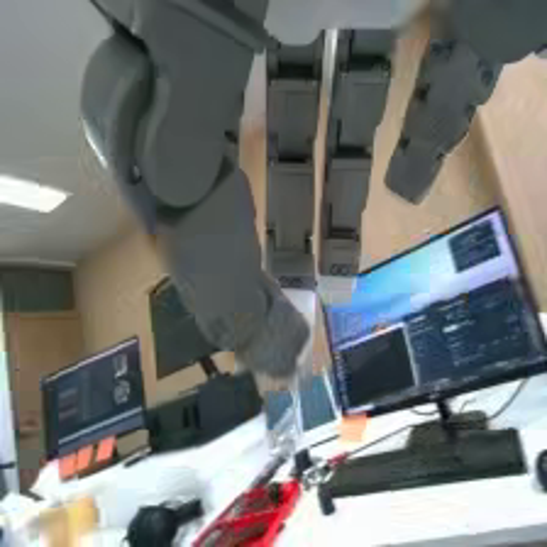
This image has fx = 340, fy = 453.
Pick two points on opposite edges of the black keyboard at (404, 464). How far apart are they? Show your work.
Actual size ~ 40.7 cm
Opposite edges: (336, 473), (520, 450)
Size in pixels = sqrt((520 - 336)**2 + (473 - 450)**2) = 185 px
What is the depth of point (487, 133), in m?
2.214
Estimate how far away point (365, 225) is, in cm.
275.9
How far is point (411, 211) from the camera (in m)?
2.616
